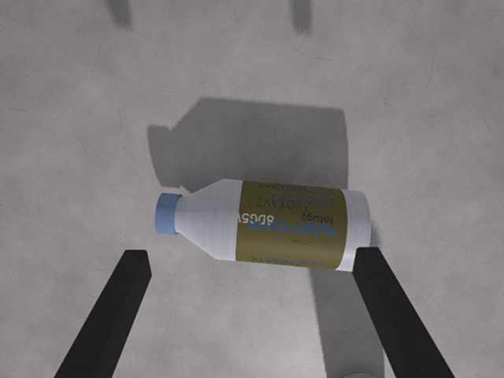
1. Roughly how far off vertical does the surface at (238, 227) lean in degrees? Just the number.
79
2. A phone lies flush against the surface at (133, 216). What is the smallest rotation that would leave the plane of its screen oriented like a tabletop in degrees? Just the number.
0
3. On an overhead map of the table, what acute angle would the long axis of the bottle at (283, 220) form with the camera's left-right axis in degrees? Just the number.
5
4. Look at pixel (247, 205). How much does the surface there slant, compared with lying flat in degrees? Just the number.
41
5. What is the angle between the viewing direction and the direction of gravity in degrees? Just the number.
15
